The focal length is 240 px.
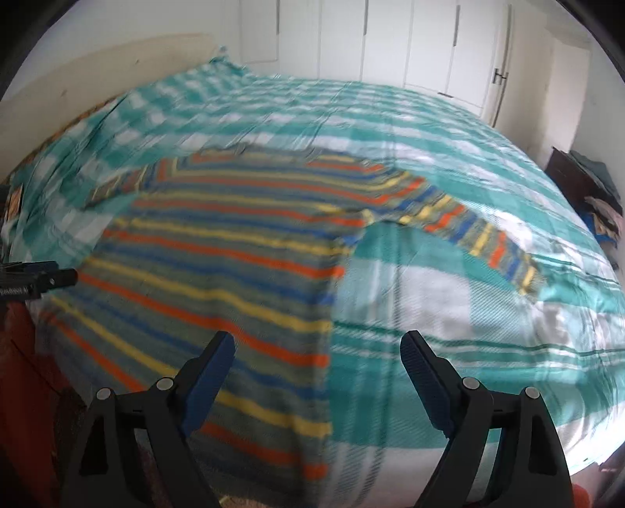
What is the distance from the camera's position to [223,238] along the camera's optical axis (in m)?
0.251

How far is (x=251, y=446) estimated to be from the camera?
11.5 cm

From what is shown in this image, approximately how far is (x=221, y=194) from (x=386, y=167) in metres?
0.273

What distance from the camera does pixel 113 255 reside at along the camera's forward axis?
23.3 cm

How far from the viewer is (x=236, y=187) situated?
1.098ft

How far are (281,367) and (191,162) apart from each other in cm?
45.4

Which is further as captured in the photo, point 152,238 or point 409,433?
point 152,238

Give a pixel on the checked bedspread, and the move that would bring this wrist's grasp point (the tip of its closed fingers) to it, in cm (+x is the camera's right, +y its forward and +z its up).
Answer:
(488, 321), offset (16.6, 5.6, -1.4)

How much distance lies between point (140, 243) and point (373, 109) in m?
0.776

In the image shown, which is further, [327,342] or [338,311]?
[338,311]

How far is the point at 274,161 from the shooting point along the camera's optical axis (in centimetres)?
39.6

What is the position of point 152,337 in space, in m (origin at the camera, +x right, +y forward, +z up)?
(-0.140, 0.166, -0.059)

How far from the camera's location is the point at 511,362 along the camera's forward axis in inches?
5.92

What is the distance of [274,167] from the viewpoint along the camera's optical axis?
14.92 inches

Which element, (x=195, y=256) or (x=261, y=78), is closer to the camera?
(x=195, y=256)

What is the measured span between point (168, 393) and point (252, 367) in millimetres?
99

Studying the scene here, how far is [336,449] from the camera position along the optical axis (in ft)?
0.377

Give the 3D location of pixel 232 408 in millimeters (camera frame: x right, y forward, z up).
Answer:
(-55, 132, -92)
